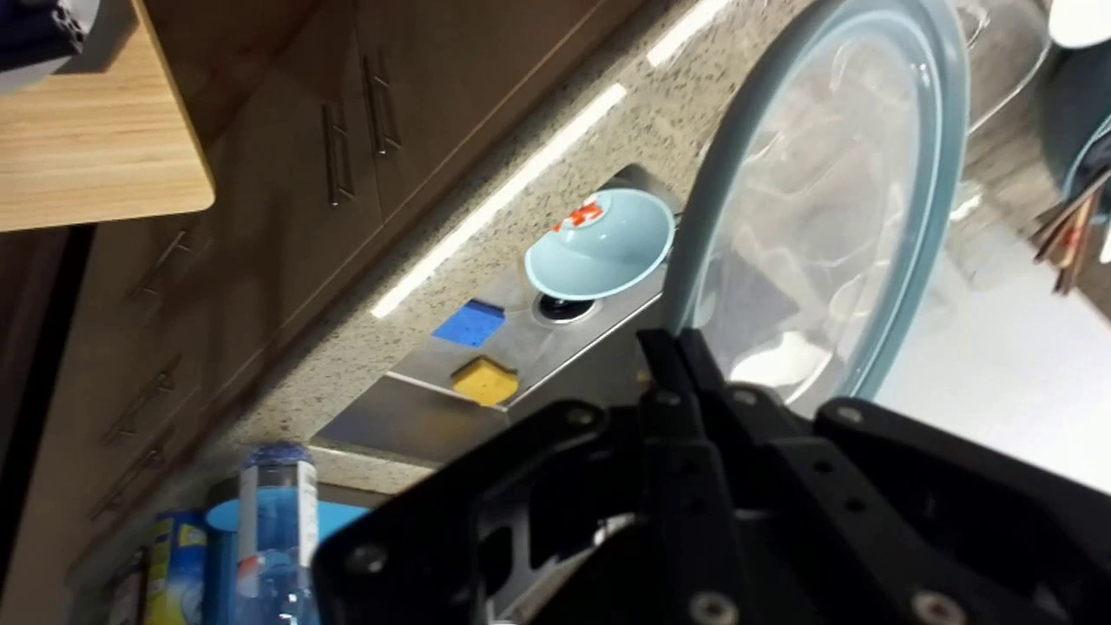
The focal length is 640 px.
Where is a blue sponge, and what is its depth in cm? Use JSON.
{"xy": [471, 323], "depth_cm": 90.4}
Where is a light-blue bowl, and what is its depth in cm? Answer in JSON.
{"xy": [608, 248], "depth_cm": 82.8}
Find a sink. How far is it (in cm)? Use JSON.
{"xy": [425, 425], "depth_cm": 95.8}
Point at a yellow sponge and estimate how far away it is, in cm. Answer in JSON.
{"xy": [484, 382], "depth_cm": 102.1}
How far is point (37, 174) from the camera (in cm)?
49.6
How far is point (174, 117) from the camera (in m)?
0.491
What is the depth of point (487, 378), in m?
1.016
